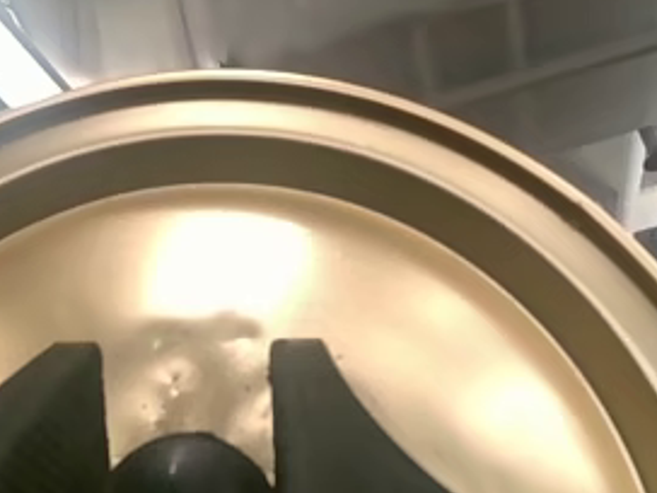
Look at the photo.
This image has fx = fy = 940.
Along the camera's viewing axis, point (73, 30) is 217.3 cm out.
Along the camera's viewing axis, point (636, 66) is 224.2 cm out.
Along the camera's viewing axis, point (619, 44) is 216.4 cm out.
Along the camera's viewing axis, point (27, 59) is 167.4 cm out.
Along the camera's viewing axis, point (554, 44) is 211.8 cm out.
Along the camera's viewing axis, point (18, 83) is 172.1 cm out.
